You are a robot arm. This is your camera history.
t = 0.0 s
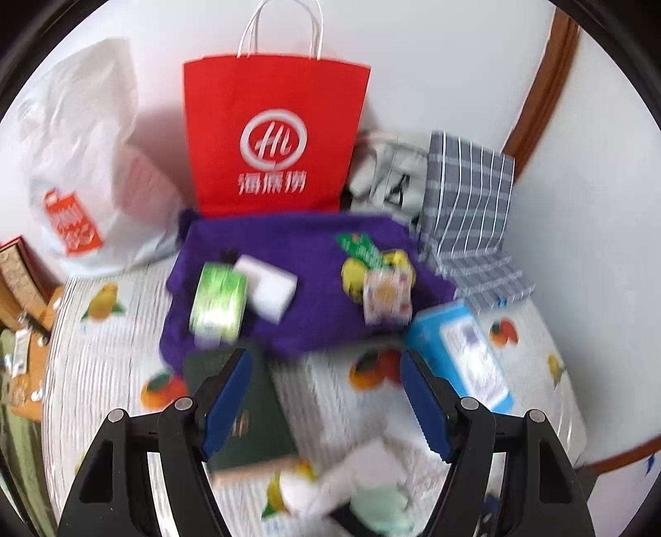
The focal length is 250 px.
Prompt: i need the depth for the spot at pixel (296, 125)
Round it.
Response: ~27 centimeters

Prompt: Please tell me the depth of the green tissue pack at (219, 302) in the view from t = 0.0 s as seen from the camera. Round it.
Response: ~26 centimeters

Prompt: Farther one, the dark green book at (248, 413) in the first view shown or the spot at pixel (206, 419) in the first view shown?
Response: the dark green book at (248, 413) in the first view shown

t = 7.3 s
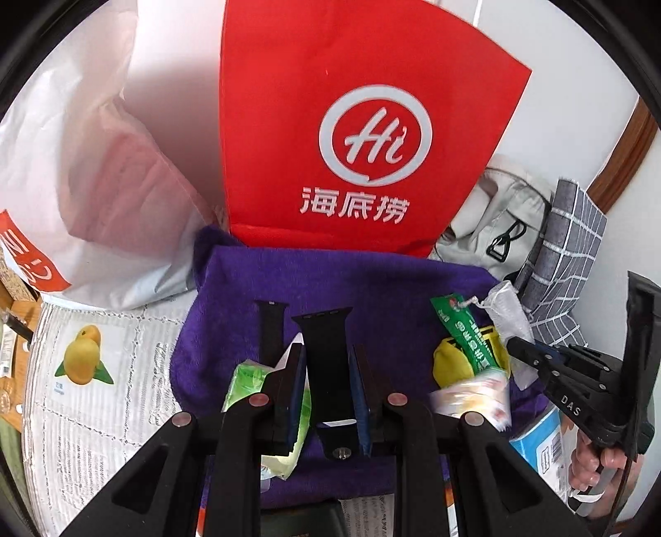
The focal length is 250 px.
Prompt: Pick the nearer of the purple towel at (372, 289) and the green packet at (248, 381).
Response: the green packet

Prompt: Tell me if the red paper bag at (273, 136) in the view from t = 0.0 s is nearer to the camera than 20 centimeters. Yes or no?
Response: no

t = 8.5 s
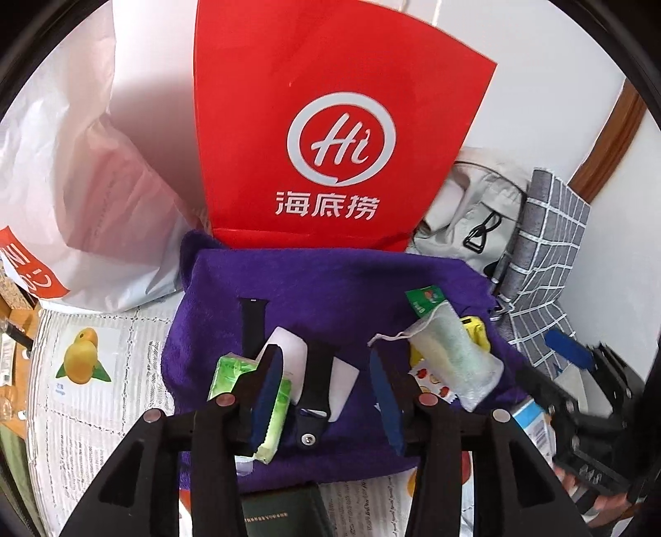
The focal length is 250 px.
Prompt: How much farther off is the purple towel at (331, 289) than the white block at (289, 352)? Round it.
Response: ~7 centimeters

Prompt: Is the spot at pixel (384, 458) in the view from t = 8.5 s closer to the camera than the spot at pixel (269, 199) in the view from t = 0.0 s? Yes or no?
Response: yes

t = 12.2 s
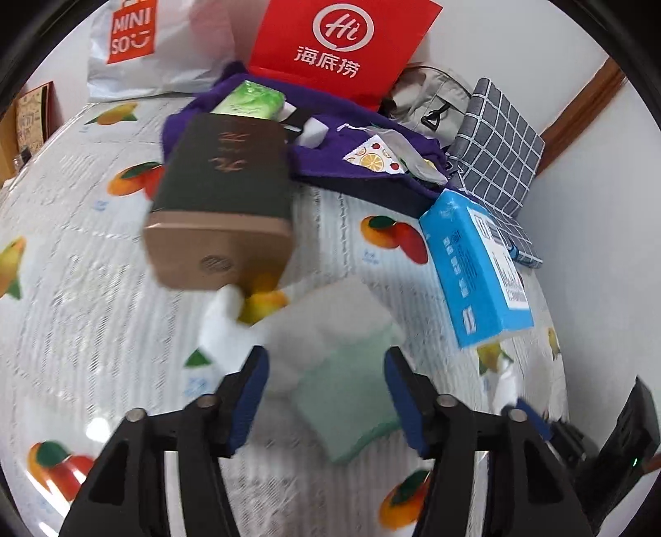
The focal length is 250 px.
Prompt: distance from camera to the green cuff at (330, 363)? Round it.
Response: ~13 centimeters

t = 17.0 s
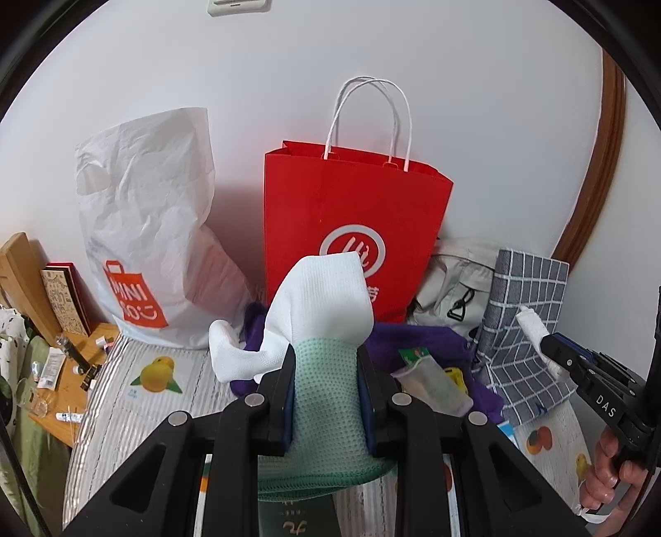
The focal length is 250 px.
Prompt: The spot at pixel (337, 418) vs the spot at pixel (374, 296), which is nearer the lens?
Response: the spot at pixel (337, 418)

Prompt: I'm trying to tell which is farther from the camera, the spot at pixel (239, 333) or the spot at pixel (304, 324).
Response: the spot at pixel (239, 333)

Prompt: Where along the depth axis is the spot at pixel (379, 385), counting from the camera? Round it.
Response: ~9 centimeters

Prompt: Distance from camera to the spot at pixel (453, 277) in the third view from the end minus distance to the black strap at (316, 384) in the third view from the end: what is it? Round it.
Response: ~11 centimeters

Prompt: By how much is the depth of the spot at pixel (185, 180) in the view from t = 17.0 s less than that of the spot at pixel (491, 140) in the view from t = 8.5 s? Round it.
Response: 9 centimeters

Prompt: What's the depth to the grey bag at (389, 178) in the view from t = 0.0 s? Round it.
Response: ~39 centimeters

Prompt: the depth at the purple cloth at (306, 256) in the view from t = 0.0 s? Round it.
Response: ~37 centimeters

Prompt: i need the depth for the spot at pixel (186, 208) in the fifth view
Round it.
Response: ~21 centimeters

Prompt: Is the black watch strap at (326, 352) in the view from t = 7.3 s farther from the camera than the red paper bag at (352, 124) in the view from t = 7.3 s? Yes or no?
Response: no

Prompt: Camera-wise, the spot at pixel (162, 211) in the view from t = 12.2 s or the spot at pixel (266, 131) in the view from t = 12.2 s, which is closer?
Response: the spot at pixel (162, 211) in the view from t = 12.2 s

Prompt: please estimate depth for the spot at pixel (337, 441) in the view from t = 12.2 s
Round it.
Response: ~12 centimeters

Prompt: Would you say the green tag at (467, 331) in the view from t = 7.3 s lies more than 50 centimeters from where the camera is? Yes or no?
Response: no

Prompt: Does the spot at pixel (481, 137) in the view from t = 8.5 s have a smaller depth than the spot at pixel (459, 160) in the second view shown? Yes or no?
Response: no

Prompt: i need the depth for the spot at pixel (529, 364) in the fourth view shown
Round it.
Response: ~25 centimeters

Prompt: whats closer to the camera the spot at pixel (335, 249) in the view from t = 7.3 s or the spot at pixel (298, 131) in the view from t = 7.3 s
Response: the spot at pixel (298, 131) in the view from t = 7.3 s

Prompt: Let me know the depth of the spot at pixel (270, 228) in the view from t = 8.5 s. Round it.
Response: ~24 centimeters

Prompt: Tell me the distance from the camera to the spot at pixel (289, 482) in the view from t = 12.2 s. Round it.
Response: ~11 centimeters

